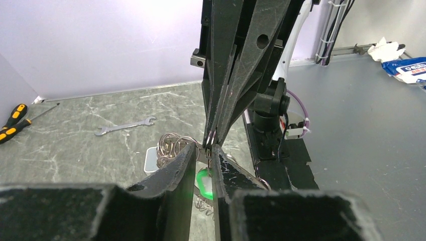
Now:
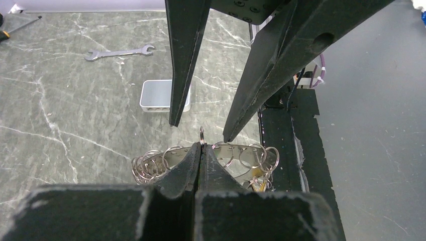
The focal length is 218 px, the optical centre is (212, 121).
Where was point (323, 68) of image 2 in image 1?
[307, 118]
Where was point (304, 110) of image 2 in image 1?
[296, 158]
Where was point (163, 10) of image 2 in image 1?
[162, 86]
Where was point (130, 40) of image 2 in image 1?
[135, 114]
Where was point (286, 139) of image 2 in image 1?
[283, 189]
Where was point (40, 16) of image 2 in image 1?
[58, 103]
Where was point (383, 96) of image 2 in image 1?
[367, 137]
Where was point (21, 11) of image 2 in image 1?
[43, 101]
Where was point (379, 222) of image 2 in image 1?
out of view
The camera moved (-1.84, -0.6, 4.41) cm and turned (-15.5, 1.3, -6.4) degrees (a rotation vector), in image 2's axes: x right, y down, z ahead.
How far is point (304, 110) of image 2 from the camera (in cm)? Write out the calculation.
Match in image 1: (296, 158)
Lens distortion: small
Without the rotation = (296, 158) rotated by (15.5, -1.3, 6.4) degrees = (288, 107)
Shift in x = 288 − 304 = -16 px
Pixels from centre = 288 − 212 = 76 px
Depth = (focal length × move right − pixels from centre × move ahead) / shift = (218 × (-1.84) − 76 × 4.41) / (-16) = (-401.12 − 335.16) / (-16) = -736.28 / (-16) = 46.0 cm
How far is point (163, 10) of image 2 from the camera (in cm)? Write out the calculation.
Match in image 1: (162, 86)
Lens distortion: small
Without the rotation = (162, 86) rotated by (15.5, -1.3, 6.4) degrees = (160, 14)
Shift in y = 14 − 10 = 4 px, too small to triangulate
Depth by eye ≈ 62.4 cm
